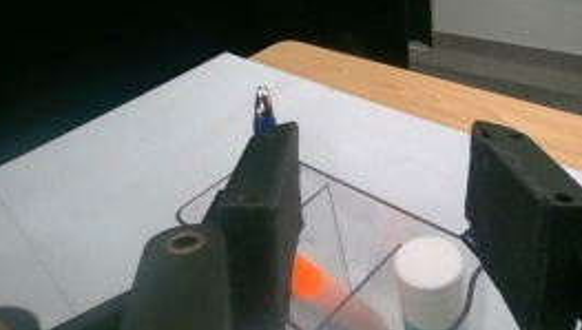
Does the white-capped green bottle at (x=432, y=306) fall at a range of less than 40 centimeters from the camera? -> yep
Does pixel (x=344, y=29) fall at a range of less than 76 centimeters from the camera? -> nope
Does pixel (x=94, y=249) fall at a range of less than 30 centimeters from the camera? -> nope
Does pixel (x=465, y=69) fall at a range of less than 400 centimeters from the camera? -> yep
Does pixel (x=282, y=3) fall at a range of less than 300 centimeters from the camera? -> yep
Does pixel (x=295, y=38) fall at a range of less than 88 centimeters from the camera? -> nope
